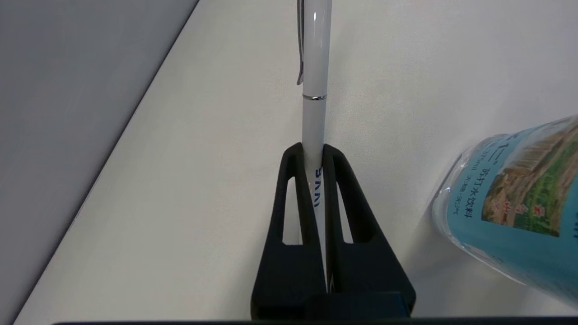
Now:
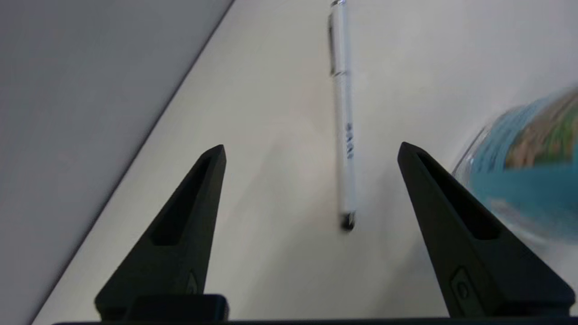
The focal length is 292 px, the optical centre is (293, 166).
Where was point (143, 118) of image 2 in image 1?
[81, 165]
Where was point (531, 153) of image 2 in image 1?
[511, 211]
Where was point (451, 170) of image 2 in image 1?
[426, 203]
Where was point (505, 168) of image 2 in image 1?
[483, 220]
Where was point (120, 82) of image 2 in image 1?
[39, 135]
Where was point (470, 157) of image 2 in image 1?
[447, 189]
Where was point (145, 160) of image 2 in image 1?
[92, 208]
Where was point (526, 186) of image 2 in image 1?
[508, 248]
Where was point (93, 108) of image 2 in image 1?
[6, 169]
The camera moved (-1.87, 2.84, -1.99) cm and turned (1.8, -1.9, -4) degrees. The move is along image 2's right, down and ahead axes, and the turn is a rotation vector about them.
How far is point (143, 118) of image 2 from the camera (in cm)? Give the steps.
Match in image 1: (81, 165)
Lens distortion: small
Without the rotation = (81, 165) rotated by (-1.8, 1.9, 4) degrees = (96, 160)
Shift in x = 96 - 143 = -47 px
Pixels from centre = 96 - 293 = -197 px
Depth = (focal length * move right - pixels from centre * move ahead) / shift = (292 * (-1.87) - (-197) * (-1.99)) / (-47) = (-546.04 - 392.03) / (-47) = -938.07 / (-47) = 20.0 cm
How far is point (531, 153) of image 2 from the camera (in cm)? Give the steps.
Match in image 1: (511, 211)
Lens distortion: small
Without the rotation = (511, 211) rotated by (-1.8, 1.9, 4) degrees = (524, 238)
Shift in y = 238 - 153 = 85 px
Pixels from centre = 238 - 166 = 72 px
Depth = (focal length * move down - pixels from centre * move ahead) / shift = (292 * 2.84 - 72 * (-1.99)) / 85 = (829.28 - (-143.28)) / 85 = 972.56 / 85 = 11.4 cm
